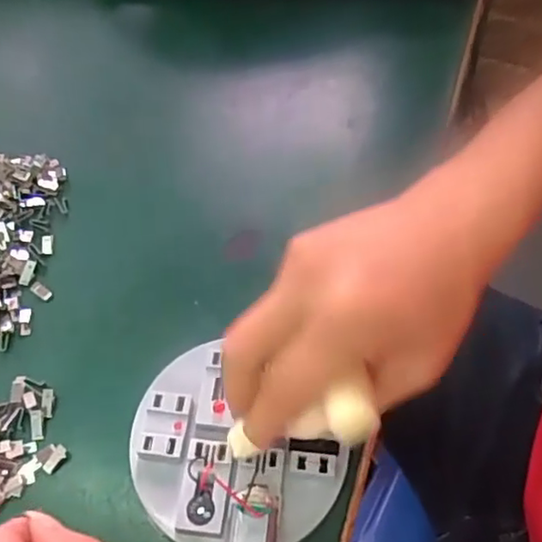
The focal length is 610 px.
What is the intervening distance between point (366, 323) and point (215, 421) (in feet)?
0.339

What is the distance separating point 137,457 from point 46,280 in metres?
0.125

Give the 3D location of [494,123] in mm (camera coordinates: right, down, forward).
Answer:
(126, -84, 334)

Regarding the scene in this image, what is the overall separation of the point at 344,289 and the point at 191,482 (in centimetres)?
11.9

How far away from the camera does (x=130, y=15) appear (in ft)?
1.618

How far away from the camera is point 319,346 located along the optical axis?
0.235 meters

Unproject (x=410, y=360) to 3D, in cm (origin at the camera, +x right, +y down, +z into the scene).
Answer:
(5.7, 3.6, 24.8)

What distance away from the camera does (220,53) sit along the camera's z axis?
521 millimetres

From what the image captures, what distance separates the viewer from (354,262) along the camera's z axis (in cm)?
23.8

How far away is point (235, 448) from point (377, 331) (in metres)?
0.087

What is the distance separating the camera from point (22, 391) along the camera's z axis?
1.054ft

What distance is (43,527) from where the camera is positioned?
0.874 feet

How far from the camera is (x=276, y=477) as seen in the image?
0.934 feet

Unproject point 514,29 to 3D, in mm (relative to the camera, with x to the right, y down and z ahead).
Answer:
(526, -521, 1261)

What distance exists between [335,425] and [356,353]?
0.092 feet

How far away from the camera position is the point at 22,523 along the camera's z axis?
0.867 feet

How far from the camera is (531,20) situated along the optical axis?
124.8 cm

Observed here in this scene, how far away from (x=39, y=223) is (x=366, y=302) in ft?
0.759
